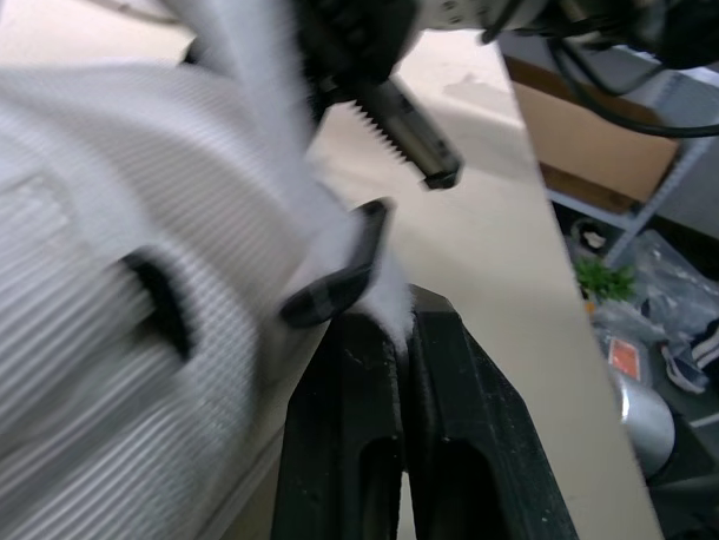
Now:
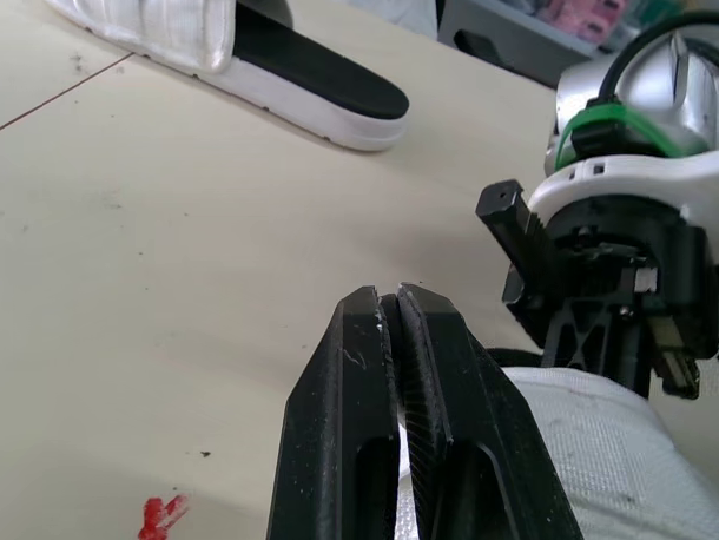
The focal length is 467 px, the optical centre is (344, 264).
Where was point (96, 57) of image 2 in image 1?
out of view
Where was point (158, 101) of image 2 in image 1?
out of view
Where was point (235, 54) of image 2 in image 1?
out of view
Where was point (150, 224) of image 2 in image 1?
out of view
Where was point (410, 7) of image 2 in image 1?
out of view
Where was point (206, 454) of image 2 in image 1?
out of view
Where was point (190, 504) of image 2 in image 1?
out of view
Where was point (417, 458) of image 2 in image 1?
on the gripper
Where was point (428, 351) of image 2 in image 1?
on the gripper
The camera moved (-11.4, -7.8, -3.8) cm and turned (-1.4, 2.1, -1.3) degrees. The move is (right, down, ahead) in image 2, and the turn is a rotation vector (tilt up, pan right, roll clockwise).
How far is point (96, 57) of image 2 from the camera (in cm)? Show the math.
Same point in image 1: out of view, so can't triangulate
Estimated depth: about 28.5 cm
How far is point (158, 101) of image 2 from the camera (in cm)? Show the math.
Same point in image 1: out of view, so can't triangulate
Estimated depth: about 27.1 cm
